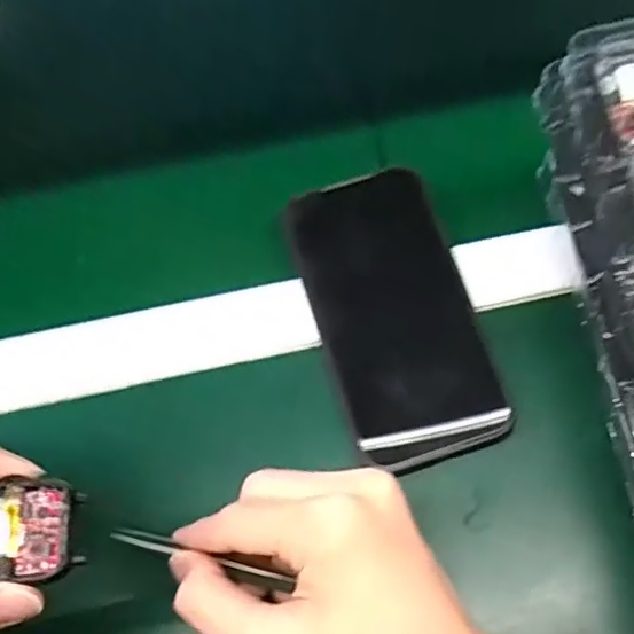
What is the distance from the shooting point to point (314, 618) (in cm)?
22.1

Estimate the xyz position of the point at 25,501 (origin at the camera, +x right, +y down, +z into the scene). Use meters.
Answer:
(-0.102, 0.069, 0.251)

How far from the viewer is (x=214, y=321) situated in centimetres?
39.1

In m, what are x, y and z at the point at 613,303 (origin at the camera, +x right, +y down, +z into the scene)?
(0.121, -0.005, 0.258)

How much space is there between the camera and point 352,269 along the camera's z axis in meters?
0.345

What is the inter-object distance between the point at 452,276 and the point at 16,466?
213mm

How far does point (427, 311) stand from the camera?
1.112 feet

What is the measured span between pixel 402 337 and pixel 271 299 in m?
0.087

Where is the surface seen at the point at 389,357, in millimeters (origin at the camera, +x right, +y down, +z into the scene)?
(37, 22, 329)

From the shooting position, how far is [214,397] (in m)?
0.364

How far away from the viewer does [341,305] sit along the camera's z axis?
339mm

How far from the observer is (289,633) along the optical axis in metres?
0.223

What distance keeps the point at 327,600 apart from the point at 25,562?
10.6 cm

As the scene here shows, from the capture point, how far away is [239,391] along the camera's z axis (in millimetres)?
364

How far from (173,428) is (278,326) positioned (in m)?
0.079

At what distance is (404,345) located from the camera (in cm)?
33.1
